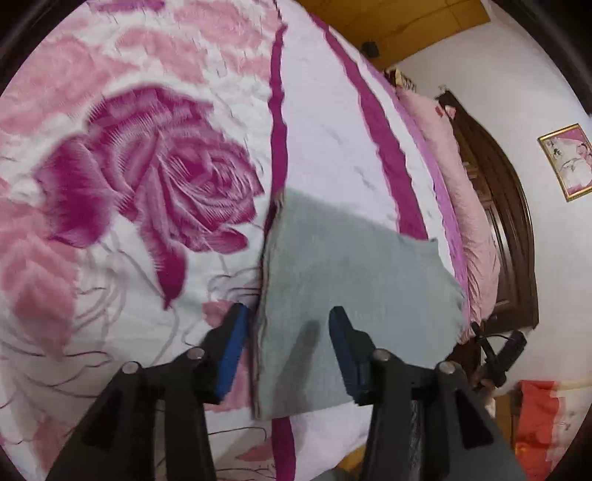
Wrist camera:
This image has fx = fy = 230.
Is distance camera to the spot at pixel [331, 230] smaller than 8.6 cm? (Y/N)
Answer:
N
Is distance camera to the spot at pixel [197, 200] smaller than 5 cm? (Y/N)
Answer:
N
Is distance camera to the bedspread at [140, 177] smaller than 16 cm? (Y/N)
Answer:
Y
